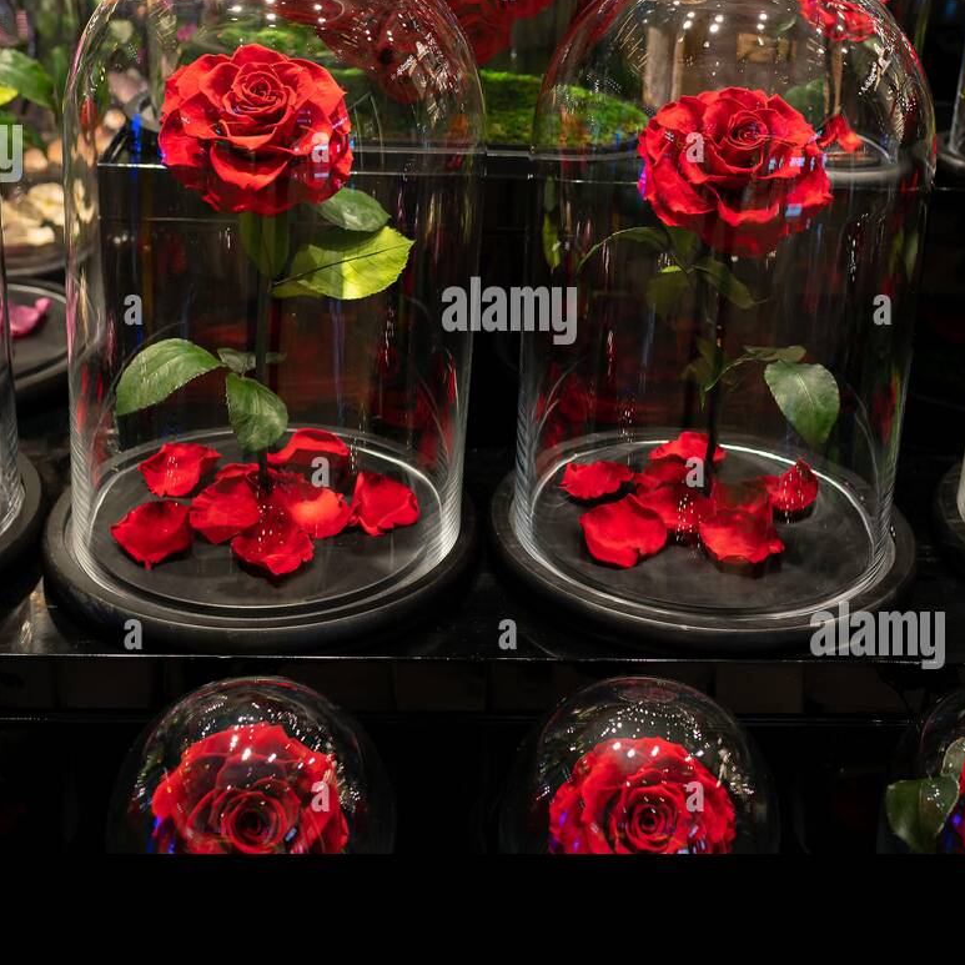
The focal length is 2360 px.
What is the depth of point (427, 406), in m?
1.051
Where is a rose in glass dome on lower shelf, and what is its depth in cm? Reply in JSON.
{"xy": [266, 180], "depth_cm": 91.8}
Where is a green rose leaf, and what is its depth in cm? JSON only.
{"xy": [347, 265], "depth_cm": 97.1}
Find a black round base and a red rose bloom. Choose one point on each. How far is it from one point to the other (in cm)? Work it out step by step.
Black round base: pixel (237, 623), depth ~ 94.8 cm
Red rose bloom: pixel (250, 797), depth ~ 84.5 cm
Difference in the image plane ~ 5.4 cm
Depth difference = 94.8 - 84.5 = 10.3 cm
Distance = sqrt(difference in the image plane**2 + depth difference**2) = sqrt(5.4**2 + 10.3**2) = 11.6 cm
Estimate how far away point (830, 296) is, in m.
1.035
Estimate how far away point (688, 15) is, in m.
0.985
